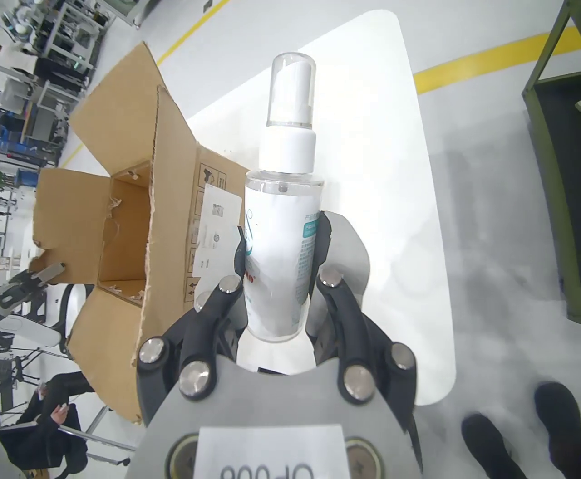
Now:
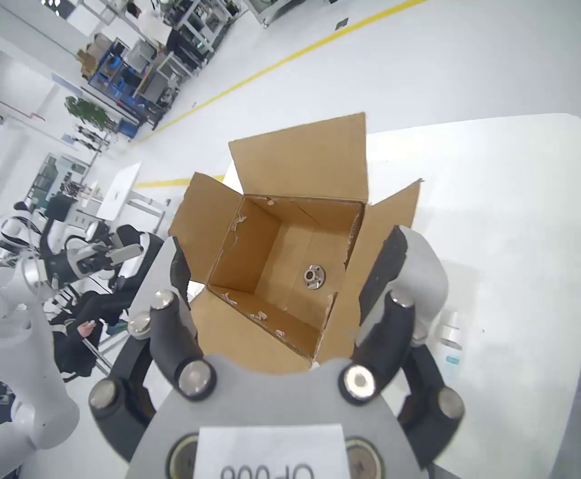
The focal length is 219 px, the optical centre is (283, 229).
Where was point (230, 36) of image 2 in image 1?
[106, 47]
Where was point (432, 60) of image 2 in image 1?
[298, 17]
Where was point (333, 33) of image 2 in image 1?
[203, 16]
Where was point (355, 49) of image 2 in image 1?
[227, 26]
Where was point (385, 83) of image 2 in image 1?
[262, 51]
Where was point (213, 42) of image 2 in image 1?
[89, 58]
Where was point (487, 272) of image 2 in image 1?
[335, 189]
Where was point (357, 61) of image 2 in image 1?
[233, 36]
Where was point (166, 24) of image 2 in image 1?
[30, 54]
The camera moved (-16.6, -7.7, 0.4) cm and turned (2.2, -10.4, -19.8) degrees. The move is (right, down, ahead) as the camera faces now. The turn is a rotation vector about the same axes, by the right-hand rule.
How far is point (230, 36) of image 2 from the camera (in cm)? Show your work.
In image 1: (106, 47)
Lens distortion: too large to triangulate
Depth by eye ≈ 398.4 cm
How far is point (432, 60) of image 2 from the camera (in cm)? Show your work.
In image 1: (298, 17)
Lens distortion: too large to triangulate
Depth by eye ≈ 120.1 cm
